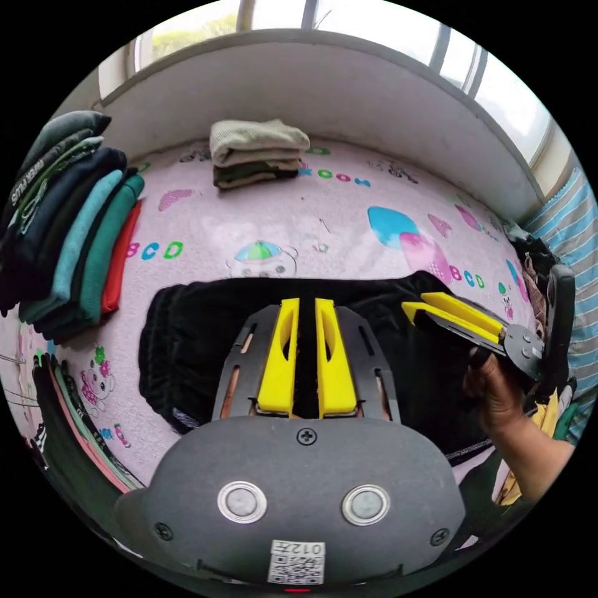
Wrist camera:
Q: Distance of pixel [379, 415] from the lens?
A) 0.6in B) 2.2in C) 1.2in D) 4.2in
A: B
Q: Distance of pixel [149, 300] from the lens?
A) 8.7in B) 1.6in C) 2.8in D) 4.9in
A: A
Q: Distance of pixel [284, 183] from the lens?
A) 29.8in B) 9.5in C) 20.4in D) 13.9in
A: D
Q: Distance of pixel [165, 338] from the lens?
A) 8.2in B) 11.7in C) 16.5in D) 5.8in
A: D
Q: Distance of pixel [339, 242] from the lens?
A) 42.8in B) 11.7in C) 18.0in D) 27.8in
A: B
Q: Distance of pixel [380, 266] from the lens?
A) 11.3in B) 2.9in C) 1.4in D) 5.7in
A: A
